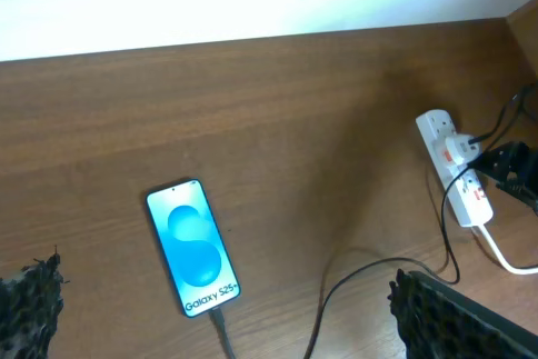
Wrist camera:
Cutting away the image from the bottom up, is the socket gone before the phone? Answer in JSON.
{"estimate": "no"}

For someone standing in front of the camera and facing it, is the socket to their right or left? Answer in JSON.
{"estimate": "left"}

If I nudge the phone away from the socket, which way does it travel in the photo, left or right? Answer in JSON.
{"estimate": "left"}

